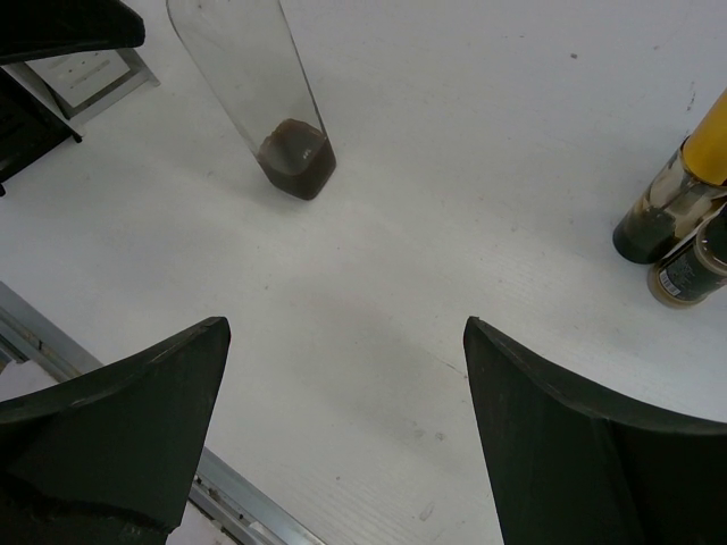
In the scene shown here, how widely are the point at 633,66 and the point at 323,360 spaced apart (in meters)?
0.394

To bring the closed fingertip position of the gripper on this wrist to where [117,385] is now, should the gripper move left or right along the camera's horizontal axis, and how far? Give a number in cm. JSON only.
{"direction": "left", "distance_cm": 4.2}

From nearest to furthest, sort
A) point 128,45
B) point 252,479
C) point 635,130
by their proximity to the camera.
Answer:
point 128,45 < point 252,479 < point 635,130

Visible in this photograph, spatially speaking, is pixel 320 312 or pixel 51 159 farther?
pixel 51 159

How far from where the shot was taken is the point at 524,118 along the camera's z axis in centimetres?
41.2

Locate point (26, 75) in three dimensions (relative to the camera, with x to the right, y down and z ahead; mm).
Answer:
(-343, -207, 447)

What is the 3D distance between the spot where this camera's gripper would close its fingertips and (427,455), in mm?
215

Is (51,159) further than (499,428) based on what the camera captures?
Yes

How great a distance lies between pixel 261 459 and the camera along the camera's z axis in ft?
1.126

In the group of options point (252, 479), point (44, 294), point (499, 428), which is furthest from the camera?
point (44, 294)

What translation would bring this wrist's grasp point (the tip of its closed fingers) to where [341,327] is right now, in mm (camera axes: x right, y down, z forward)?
(-12, 23, 221)

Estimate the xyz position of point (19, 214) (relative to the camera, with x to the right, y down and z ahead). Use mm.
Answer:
(-370, -70, 473)

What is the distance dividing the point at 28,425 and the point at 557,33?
522mm

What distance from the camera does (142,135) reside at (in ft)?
1.585

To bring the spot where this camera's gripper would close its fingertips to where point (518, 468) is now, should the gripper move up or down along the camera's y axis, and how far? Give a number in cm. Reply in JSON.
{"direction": "down", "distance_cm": 2.6}

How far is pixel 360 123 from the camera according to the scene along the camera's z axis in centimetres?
44.1

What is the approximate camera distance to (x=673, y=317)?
0.330 m

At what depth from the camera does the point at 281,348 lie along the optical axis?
0.372m

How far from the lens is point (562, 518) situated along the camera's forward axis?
0.258 feet

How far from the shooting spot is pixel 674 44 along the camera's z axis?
414 millimetres

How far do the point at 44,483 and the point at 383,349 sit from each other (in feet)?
0.987

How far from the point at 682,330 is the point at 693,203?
10.9 centimetres

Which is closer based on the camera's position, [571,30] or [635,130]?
[635,130]

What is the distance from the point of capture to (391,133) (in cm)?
43.0

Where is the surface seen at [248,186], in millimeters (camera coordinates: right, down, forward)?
(-113, -91, 435)

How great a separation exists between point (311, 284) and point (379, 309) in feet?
0.212

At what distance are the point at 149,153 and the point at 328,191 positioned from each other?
210 millimetres
